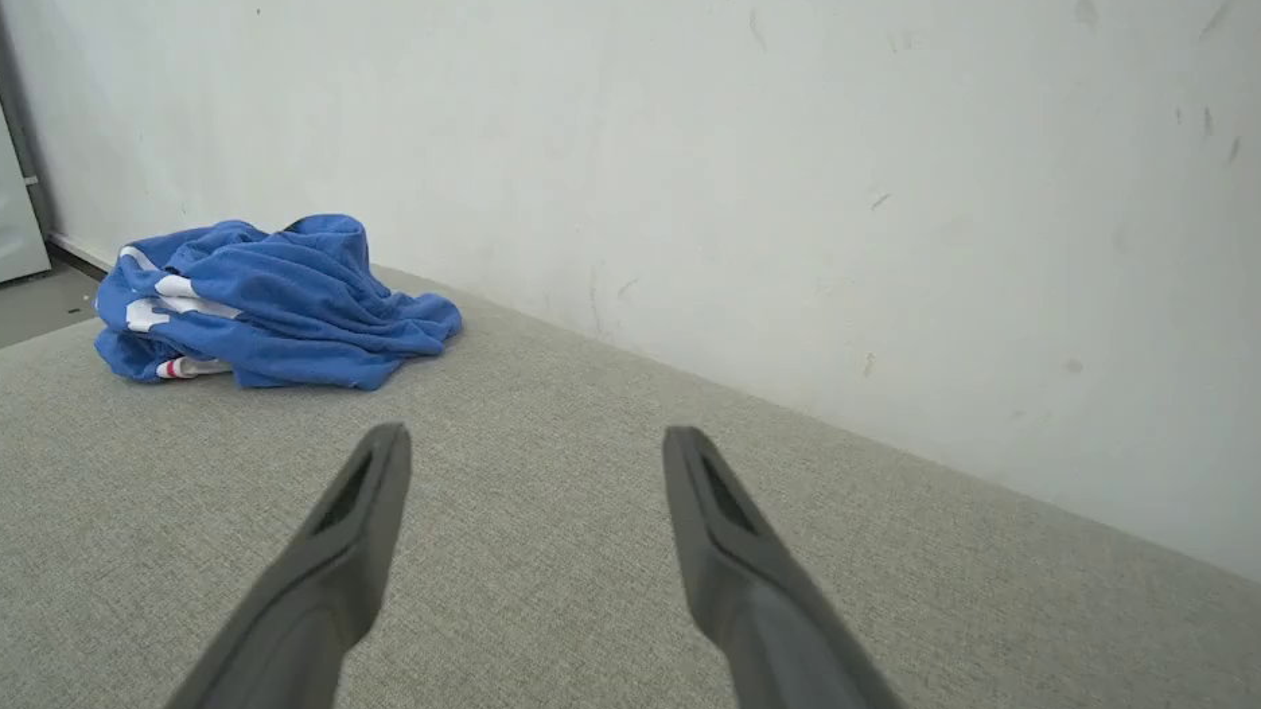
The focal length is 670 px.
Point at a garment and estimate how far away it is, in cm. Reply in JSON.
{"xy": [234, 299], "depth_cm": 39.1}
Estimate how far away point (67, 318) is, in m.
1.344
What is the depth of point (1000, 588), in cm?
30.0
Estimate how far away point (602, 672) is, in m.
0.245
